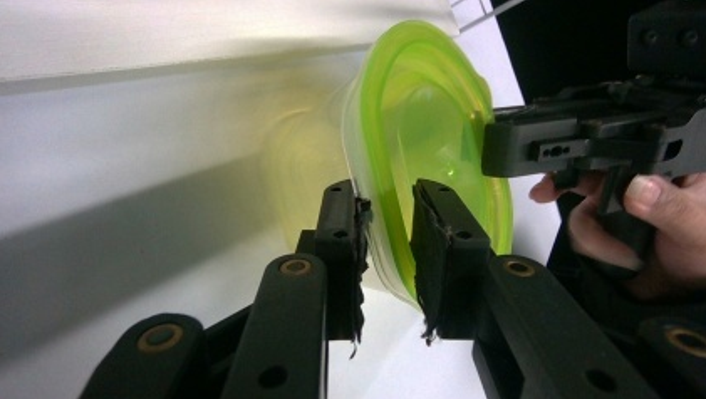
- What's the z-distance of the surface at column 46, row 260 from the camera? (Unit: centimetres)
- 8.8 centimetres
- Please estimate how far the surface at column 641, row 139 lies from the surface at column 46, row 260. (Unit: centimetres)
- 21.1 centimetres
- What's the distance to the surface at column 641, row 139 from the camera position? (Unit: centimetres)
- 15.3 centimetres
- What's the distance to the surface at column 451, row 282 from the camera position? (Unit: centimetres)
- 7.5 centimetres
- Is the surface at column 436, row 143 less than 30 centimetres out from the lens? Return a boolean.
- true
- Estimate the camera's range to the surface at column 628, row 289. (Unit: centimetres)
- 24.1 centimetres
